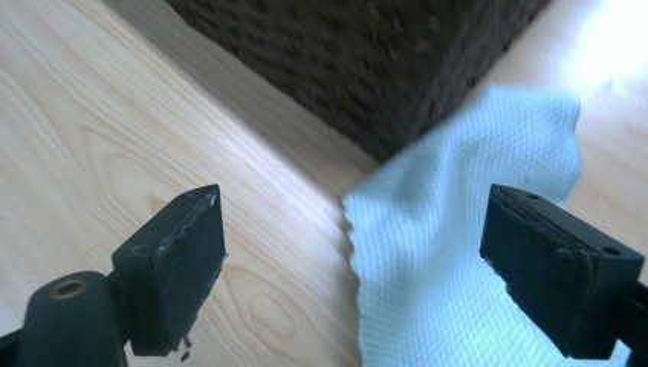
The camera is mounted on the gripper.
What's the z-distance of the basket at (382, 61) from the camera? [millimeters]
136 millimeters

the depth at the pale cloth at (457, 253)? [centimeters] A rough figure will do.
16 centimeters

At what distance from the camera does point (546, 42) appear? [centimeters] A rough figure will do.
24 centimeters

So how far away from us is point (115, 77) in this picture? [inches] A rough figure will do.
9 inches

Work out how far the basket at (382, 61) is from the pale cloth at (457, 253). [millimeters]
97 millimeters

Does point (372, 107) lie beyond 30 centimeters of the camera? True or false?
false

